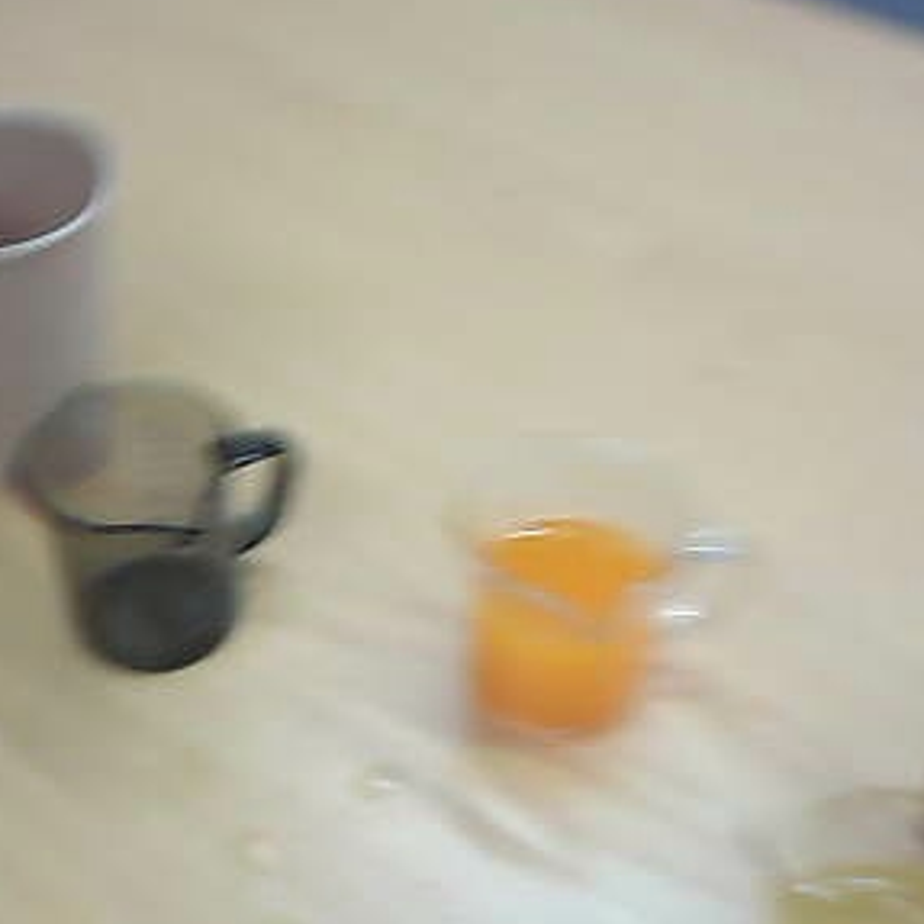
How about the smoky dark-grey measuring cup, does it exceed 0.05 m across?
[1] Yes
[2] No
[1]
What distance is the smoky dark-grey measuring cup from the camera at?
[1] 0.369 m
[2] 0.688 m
[1]
